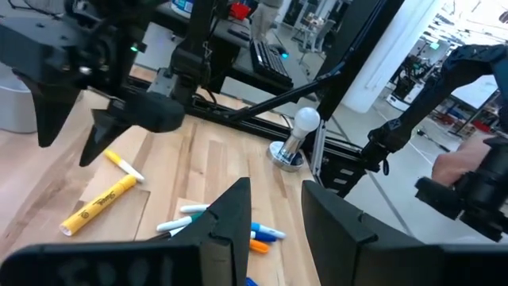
1. Determine whether the blue marker at (258, 227) is within 60 cm of the end-effector fingertips. Format: JSON
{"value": true}
2. In the gripper's frame of reference, is the yellow marker at (75, 222) up or down from the jaws' axis, and how much (centimeters)? Format: JSON Positive means up.
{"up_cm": -14.0}
3. Must the jaws be moved left so they line up with the yellow marker at (75, 222)? Format: JSON
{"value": true}
4. how much further forward from the jaw tips to the yellow marker at (75, 222)
Give it in centimeters. Format: JSON
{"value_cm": 16.4}
